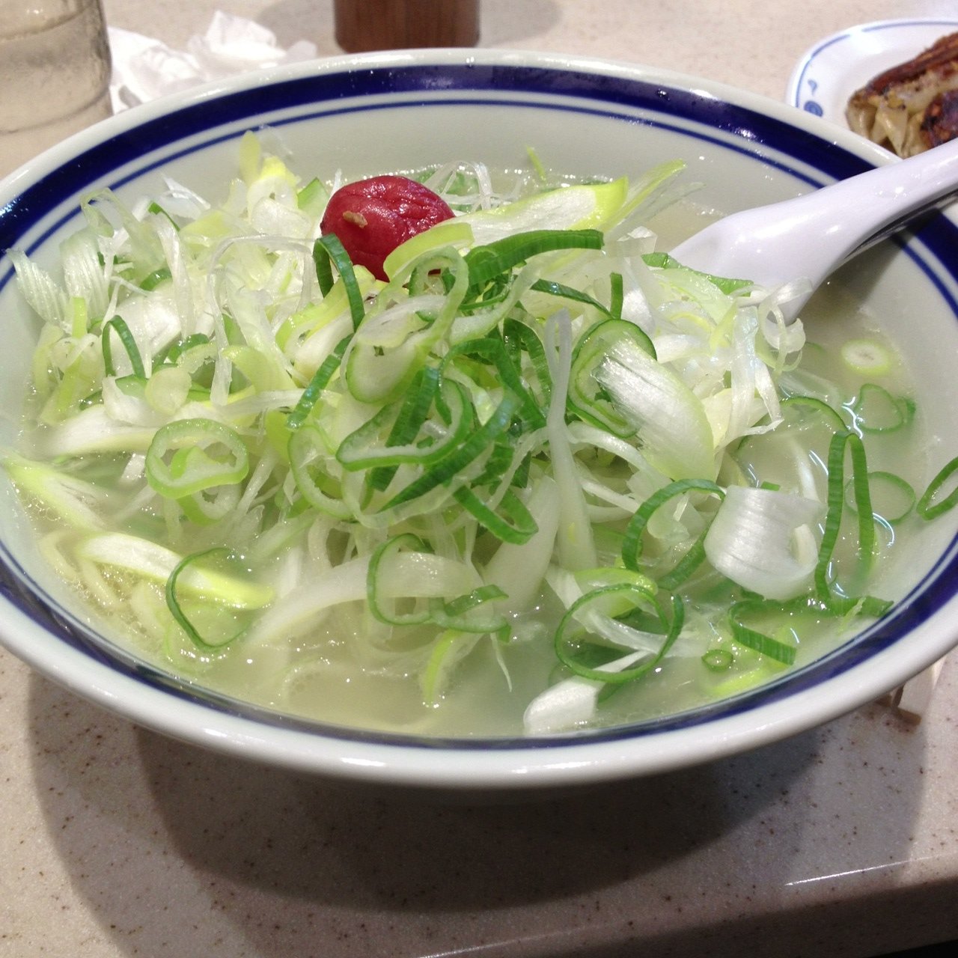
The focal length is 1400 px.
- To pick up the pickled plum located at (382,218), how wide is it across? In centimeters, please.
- 2.6 centimeters
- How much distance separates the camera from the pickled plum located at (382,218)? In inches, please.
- 11.4 inches
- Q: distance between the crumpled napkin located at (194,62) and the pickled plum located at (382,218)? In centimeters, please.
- 20.1 centimeters
